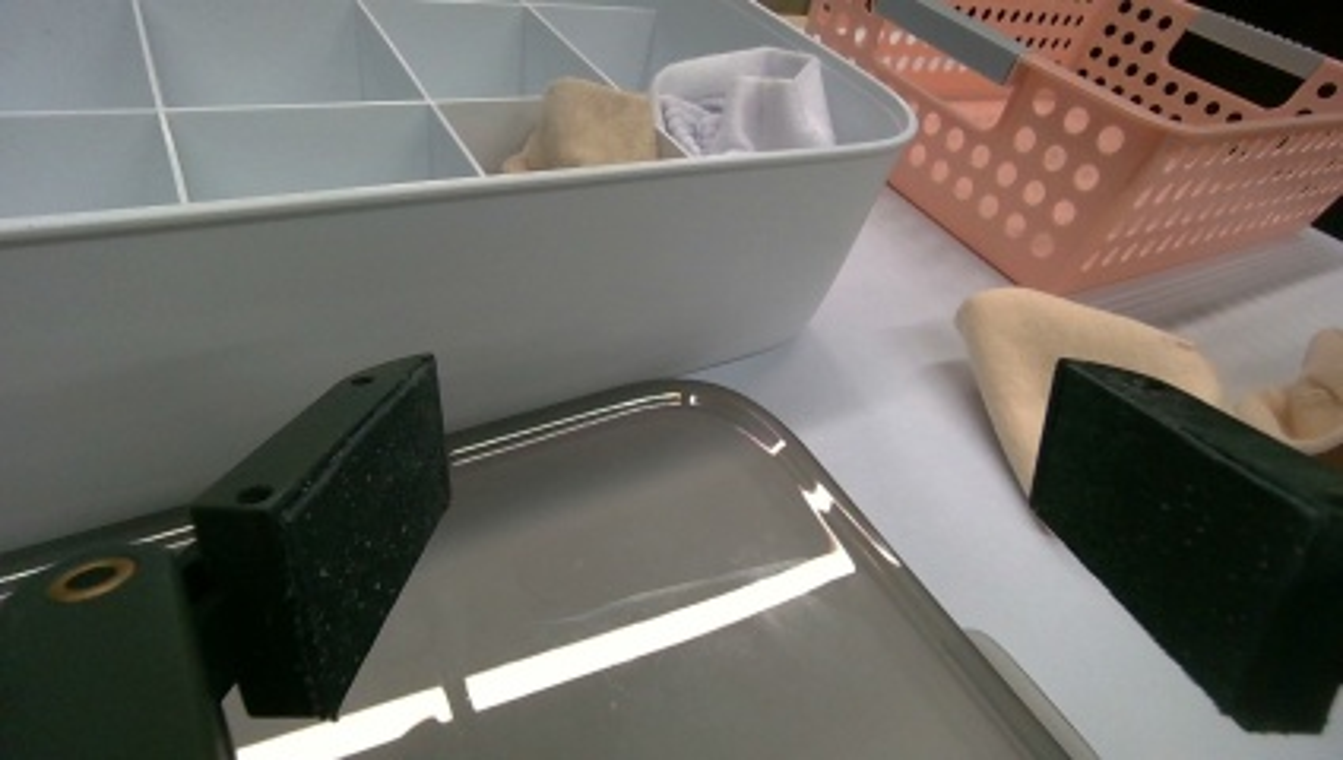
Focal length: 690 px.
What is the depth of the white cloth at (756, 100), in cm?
22.3
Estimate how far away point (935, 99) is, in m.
0.309
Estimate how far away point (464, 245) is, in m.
0.130
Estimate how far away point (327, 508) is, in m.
0.067
